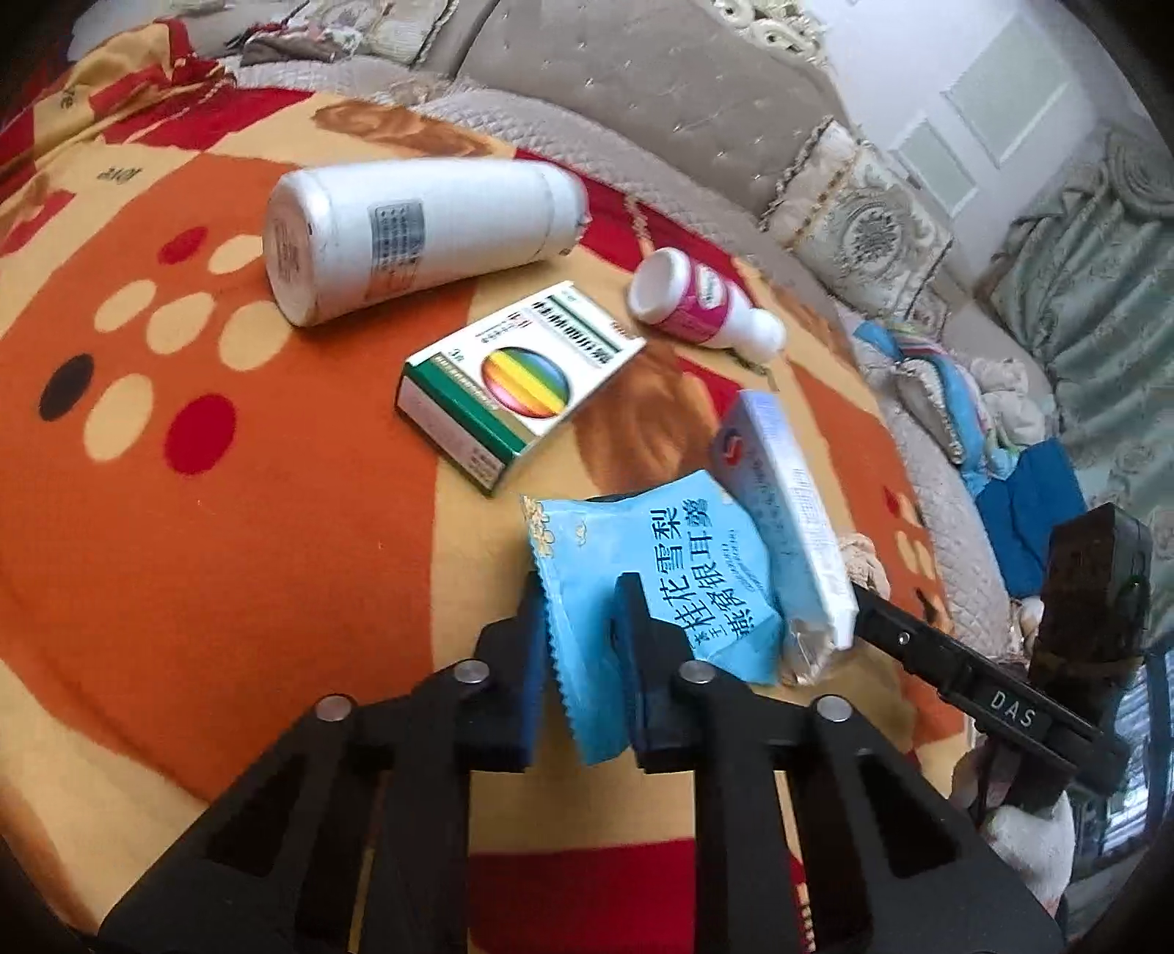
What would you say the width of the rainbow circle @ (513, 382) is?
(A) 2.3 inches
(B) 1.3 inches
B
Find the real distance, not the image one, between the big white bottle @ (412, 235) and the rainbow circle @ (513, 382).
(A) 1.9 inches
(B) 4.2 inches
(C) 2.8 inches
C
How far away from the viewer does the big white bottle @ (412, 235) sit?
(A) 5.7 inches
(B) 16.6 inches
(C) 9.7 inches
A
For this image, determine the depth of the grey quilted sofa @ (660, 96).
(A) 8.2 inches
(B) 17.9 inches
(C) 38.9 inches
C
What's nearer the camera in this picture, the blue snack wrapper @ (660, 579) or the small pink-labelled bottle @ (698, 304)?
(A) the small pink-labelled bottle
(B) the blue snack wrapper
B
